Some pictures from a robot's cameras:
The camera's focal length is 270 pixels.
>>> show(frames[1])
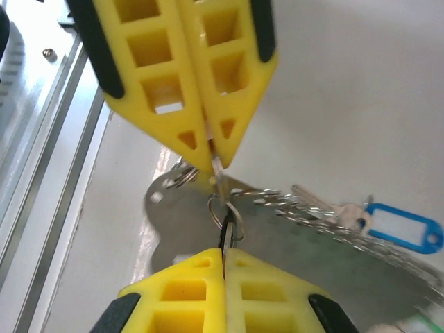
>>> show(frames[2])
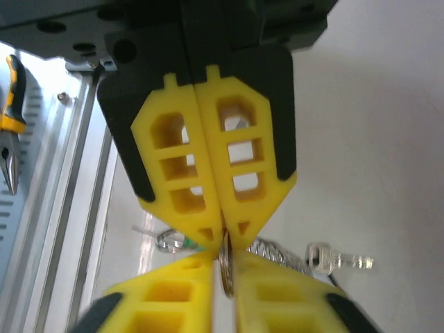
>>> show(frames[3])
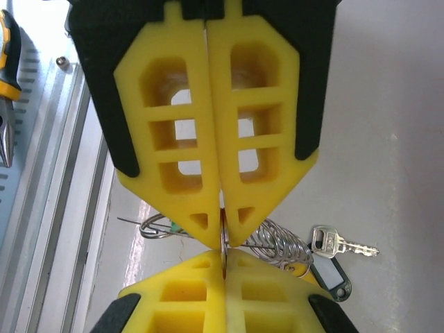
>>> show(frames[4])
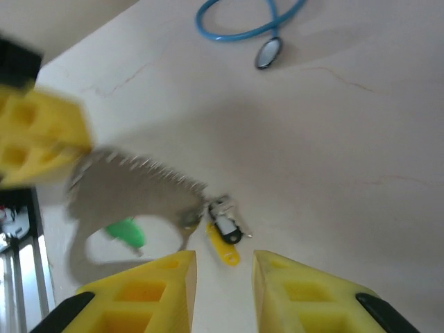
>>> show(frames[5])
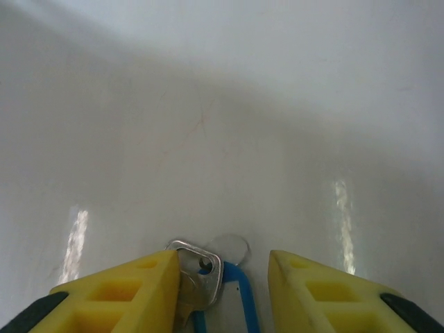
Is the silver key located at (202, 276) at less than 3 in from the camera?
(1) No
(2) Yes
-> 1
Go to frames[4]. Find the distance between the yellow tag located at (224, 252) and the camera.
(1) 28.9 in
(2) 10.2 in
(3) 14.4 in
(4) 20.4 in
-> 2
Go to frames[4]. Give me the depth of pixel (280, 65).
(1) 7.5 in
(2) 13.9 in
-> 2
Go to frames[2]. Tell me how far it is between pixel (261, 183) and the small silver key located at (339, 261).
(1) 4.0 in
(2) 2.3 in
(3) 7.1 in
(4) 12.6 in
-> 3
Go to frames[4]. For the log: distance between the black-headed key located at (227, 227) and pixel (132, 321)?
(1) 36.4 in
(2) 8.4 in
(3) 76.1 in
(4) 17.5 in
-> 2
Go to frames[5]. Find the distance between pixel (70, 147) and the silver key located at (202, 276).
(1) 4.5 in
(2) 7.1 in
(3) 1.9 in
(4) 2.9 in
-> 4
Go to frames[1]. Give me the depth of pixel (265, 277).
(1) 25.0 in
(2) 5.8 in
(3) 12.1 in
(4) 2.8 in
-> 4
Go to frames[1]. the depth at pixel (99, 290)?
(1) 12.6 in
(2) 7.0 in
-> 2
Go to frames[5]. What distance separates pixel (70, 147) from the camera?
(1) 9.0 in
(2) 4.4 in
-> 2
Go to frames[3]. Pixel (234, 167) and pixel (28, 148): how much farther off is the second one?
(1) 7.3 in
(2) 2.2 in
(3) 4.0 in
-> 1
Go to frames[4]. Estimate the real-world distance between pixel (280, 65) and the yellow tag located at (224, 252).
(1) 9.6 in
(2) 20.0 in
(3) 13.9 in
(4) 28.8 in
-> 1
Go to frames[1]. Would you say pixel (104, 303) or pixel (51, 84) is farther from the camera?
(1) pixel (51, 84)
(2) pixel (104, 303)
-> 1
